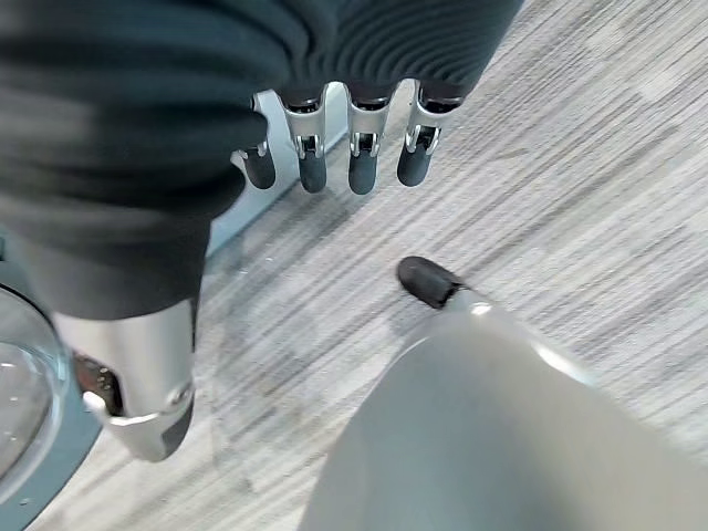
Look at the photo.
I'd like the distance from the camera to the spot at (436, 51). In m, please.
0.072 metres.
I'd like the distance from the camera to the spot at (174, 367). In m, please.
0.066 metres.
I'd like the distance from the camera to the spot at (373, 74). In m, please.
0.073 metres.
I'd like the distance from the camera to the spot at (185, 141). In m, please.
0.050 metres.
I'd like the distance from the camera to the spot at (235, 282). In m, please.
0.683 metres.
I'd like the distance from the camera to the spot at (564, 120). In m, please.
0.530 metres.
